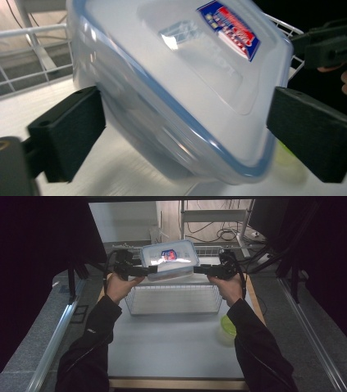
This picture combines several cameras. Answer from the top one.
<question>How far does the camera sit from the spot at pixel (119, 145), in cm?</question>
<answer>33.3 centimeters</answer>
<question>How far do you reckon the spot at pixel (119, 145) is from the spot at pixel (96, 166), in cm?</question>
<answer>5.2 centimeters</answer>
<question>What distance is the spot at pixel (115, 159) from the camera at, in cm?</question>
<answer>31.5 centimeters</answer>
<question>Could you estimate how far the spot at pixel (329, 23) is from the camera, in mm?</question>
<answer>227 millimeters</answer>
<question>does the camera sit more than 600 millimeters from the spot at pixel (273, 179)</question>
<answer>Nope</answer>
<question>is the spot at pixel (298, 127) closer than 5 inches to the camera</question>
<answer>Yep</answer>
